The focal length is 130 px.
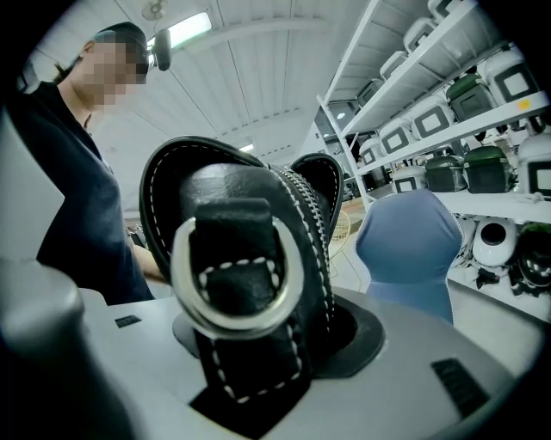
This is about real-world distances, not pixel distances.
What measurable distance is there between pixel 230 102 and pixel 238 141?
111.7 centimetres

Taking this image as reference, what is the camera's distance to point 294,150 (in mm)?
4401

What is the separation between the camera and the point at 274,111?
2361 mm

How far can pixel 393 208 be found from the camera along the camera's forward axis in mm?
456

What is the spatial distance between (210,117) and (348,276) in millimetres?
3262

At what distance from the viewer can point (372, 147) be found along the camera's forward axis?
97.1cm

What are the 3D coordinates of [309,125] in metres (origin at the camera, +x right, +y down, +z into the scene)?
(0.935, -2.632, 3.097)

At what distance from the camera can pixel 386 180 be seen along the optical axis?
458.8 centimetres

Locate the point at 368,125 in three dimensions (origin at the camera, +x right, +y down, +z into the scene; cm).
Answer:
(98.7, -99.6, 102.8)

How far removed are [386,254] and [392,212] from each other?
190 mm

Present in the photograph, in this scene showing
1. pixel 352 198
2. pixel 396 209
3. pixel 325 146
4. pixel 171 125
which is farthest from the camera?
pixel 325 146

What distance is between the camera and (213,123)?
2054 mm

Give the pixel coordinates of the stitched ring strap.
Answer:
(245,283)

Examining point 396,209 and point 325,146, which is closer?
point 396,209

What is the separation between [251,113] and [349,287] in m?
3.297

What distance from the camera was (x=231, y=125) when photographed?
7.612ft

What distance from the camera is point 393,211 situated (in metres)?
0.454

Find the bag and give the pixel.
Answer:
(259, 215)

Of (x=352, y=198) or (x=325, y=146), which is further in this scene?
(x=325, y=146)
